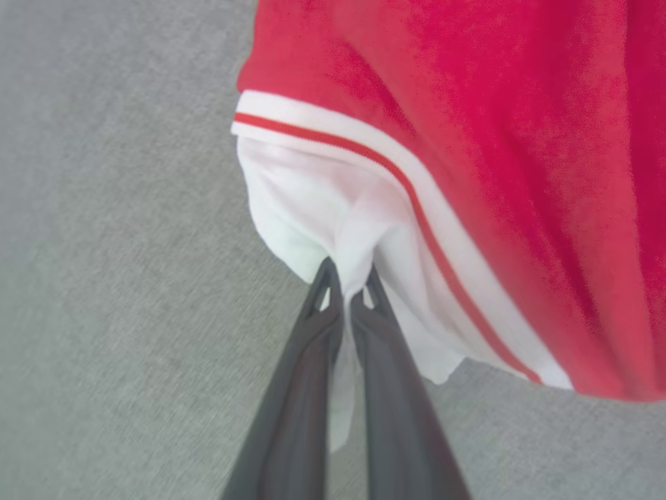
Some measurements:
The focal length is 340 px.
Looking through the camera, point <80, 219> is about 0.175 m away.
The distance from the camera to point <542, 444> is 0.134 m.
The straight-line distance between point <230, 113> and point <48, 360> is 0.160 m.
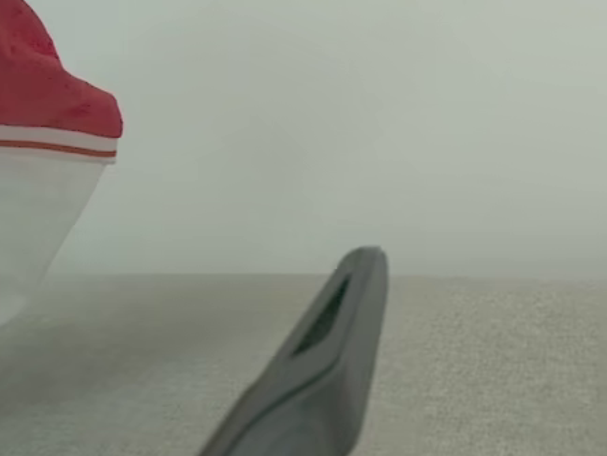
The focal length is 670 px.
Looking through the camera, point <289, 234> is about 0.667 m away.
The distance from the camera to point <96, 423> is 0.361 m.
The straight-line distance between point <53, 294> and point <85, 337> is 0.095 m.
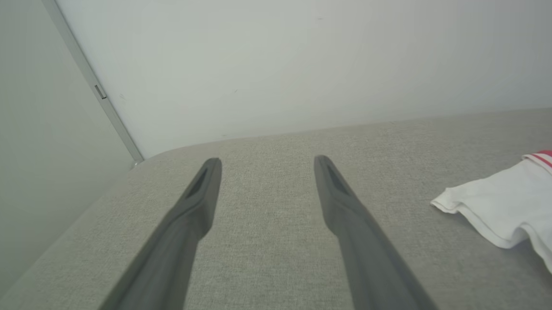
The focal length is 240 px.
Looking through the camera, point <239, 14> is about 0.451 m away.
The distance from the camera to the white sleeve near <515, 206> is 0.177 m.
The straight-line distance between point <145, 69> and the pale wall near <308, 53> is 0.378 m.
